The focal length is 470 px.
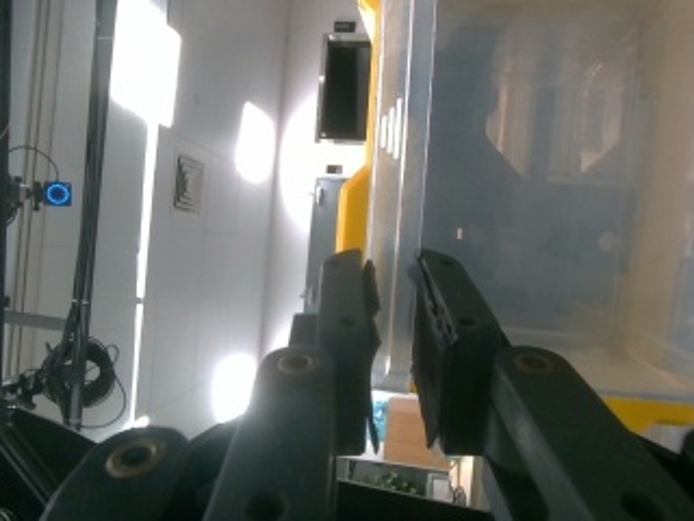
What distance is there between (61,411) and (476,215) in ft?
5.778

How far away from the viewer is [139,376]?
2.601 m

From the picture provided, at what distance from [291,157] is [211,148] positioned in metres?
1.007

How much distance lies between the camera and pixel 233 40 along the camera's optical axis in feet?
10.830

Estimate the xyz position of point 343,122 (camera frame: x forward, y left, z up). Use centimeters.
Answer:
(386.1, 3.0, 112.9)

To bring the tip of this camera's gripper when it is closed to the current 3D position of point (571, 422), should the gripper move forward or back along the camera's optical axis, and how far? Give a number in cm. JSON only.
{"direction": "back", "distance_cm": 5.3}

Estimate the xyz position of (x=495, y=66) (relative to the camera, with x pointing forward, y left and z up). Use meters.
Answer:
(0.158, -0.050, 0.065)

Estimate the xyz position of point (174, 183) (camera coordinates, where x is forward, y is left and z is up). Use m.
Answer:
(2.785, 1.028, 0.458)

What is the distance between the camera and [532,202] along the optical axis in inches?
6.35

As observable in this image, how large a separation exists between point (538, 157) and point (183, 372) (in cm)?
315.2

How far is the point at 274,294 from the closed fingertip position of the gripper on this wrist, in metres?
3.988

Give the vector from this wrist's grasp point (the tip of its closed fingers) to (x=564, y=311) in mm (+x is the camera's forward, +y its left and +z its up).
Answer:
(48, -66, -10)

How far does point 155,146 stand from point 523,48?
2.719m

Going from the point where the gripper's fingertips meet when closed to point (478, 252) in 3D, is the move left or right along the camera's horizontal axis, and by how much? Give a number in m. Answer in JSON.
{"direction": "right", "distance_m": 0.037}

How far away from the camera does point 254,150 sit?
12.256 feet

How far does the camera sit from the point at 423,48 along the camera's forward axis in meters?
0.095

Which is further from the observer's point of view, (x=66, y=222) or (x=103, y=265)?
(x=103, y=265)

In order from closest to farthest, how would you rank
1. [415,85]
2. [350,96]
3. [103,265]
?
[415,85], [103,265], [350,96]

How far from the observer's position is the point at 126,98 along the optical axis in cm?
235.3

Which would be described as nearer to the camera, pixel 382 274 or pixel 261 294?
pixel 382 274

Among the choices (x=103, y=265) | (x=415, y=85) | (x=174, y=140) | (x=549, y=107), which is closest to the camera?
(x=415, y=85)

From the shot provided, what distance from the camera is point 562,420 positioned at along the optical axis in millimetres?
61

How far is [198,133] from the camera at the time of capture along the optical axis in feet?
9.818

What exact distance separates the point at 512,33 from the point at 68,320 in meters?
1.715

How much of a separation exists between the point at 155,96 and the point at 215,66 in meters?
0.706

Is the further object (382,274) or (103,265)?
(103,265)

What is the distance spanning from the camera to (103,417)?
1.733 meters
